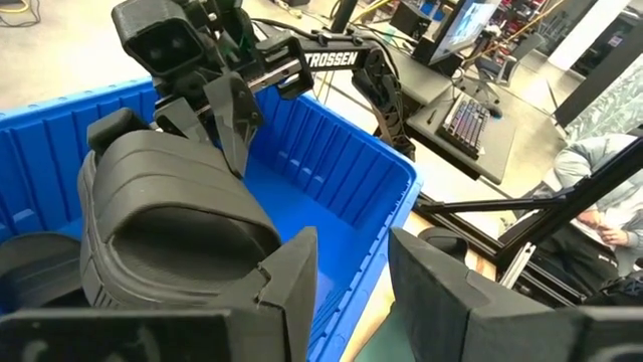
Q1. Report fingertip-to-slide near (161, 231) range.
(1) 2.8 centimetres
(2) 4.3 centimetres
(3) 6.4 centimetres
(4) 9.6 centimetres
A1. 4

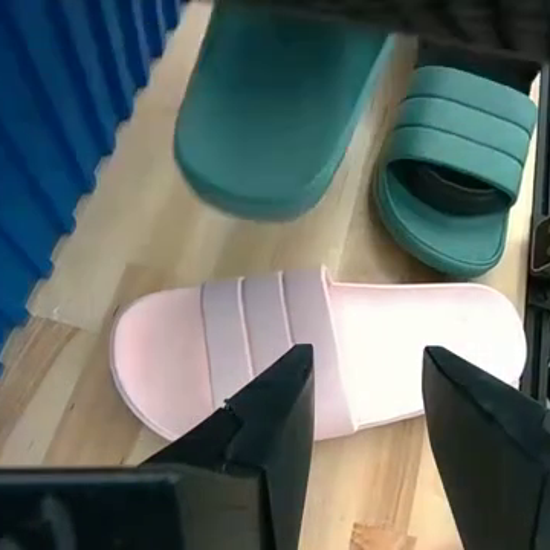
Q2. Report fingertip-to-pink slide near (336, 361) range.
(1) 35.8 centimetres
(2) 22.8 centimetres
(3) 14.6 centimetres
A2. 3

